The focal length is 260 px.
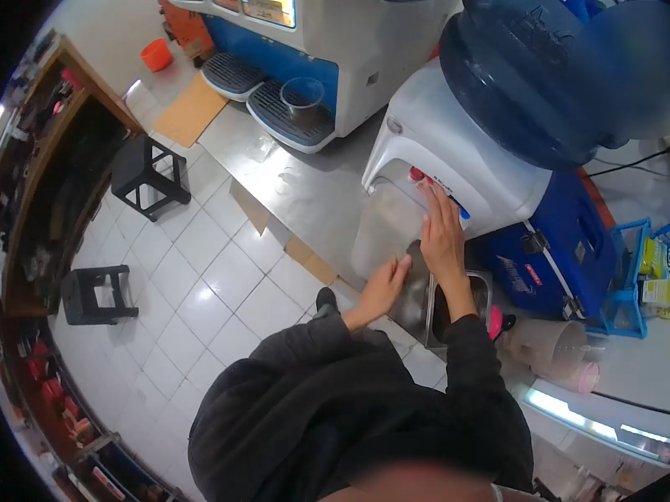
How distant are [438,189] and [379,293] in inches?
7.29

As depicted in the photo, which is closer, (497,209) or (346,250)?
(497,209)

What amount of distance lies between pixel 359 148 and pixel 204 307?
1.247m

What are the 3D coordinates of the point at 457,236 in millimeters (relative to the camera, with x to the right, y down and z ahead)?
(189, -24, 365)

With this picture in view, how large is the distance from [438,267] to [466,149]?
183mm

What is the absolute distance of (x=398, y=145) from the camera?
367 mm

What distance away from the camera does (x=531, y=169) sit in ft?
0.931

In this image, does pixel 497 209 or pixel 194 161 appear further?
pixel 194 161

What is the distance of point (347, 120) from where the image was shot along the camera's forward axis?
19.90 inches

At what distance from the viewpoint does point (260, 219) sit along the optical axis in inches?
42.56

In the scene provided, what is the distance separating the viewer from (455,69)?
0.745 feet

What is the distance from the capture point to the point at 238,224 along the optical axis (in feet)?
4.584

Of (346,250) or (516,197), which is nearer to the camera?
(516,197)

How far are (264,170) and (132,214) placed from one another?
1.476 m

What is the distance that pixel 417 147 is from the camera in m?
0.342

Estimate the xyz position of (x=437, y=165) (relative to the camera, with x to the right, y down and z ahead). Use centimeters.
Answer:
(14.7, -12.7, 33.9)

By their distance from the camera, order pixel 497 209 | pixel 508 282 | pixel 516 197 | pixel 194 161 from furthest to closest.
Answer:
pixel 194 161 → pixel 508 282 → pixel 497 209 → pixel 516 197

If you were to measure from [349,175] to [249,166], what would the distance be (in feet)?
0.864

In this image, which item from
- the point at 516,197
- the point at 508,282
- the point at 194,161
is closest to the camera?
the point at 516,197

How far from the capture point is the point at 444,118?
28.2 cm

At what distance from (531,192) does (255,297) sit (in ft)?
4.408

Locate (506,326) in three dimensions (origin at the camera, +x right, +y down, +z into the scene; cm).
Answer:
(46.5, 20.9, 56.7)

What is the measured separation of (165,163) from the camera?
4.559 feet
